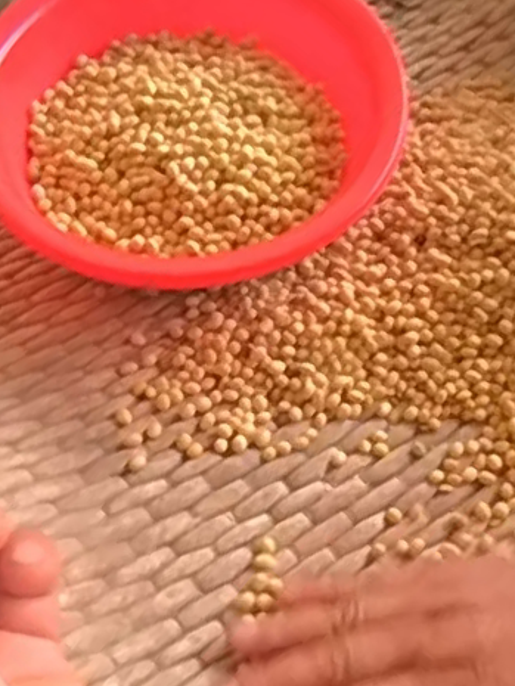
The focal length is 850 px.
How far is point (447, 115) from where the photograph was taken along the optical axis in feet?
1.72

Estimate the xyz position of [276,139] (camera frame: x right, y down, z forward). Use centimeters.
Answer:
(1.0, -10.7, 44.6)

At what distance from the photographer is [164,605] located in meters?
0.37

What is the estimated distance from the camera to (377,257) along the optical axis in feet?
1.52

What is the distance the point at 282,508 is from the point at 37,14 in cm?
30.4

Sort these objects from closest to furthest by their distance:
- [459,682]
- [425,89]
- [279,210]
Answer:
[459,682] → [279,210] → [425,89]

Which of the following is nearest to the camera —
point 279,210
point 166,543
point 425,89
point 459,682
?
point 459,682

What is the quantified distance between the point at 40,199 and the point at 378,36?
0.20 metres

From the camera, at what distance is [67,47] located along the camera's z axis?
0.49 m

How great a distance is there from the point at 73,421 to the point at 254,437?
9.0 cm

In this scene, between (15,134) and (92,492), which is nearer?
(92,492)

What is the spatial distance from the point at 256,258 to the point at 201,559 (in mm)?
141

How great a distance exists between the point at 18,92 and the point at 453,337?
27.2 centimetres

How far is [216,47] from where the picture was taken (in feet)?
1.66

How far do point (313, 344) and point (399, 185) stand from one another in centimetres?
11.2

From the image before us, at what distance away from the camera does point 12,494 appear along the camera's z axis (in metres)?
0.36

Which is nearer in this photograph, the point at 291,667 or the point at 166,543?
the point at 291,667

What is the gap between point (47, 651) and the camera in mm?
315

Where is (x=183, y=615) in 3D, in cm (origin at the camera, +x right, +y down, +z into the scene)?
(-3.2, 11.9, 36.8)

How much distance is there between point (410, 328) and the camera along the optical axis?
44.4 cm

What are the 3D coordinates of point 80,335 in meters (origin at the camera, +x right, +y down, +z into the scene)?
(-0.094, -0.004, 0.444)

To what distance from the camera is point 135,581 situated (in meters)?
0.37
